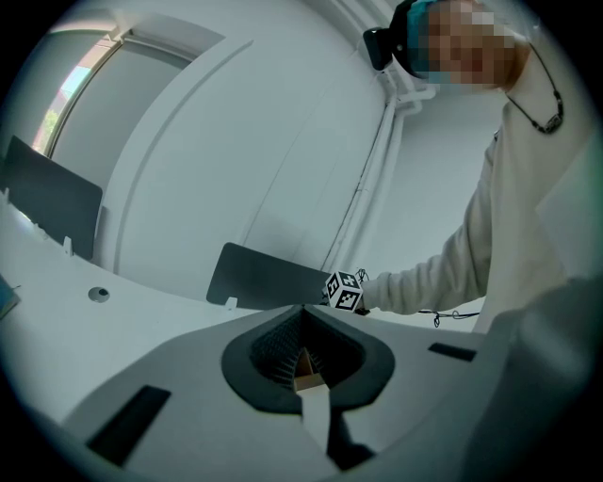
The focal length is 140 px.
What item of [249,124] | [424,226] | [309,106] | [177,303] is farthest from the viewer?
[424,226]

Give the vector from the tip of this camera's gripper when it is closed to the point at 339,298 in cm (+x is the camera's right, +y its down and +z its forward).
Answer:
(8.1, 9.0, 20.6)

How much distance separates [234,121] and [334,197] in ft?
2.06

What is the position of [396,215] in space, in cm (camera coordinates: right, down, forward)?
(75.9, -18.9, 102.1)

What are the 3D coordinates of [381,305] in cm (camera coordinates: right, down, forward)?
(21.1, 18.0, 33.2)

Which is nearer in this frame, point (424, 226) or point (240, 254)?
point (240, 254)

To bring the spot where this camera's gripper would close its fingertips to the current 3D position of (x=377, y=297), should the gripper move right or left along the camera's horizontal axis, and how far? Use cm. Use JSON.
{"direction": "right", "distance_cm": 19.0}

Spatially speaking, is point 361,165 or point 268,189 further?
point 361,165

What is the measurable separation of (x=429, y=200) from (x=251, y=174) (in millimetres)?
1232

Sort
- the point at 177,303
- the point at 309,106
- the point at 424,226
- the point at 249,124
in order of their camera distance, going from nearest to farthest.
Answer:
1. the point at 177,303
2. the point at 249,124
3. the point at 309,106
4. the point at 424,226

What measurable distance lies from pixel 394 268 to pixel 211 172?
120.6 cm

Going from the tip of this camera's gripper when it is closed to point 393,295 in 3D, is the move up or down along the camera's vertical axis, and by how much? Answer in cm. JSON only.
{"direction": "down", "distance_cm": 9.2}

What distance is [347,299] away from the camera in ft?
1.05

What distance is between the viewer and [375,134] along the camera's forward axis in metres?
0.90

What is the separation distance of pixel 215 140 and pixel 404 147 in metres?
1.60

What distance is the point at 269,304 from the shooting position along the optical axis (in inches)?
22.81

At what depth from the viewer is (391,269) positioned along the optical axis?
0.94 meters

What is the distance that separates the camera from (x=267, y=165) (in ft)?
1.81

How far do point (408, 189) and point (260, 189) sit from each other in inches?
45.89

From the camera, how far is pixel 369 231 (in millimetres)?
941

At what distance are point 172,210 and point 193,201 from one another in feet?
0.27

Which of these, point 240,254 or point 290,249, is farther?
point 290,249

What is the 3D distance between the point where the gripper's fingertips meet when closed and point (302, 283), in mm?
558

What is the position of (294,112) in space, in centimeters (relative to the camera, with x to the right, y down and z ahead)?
(-3.6, -59.8, 54.5)

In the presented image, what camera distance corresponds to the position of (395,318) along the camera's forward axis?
2.649 feet

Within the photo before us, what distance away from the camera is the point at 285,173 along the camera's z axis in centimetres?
60.9

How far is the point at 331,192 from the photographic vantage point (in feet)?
2.56
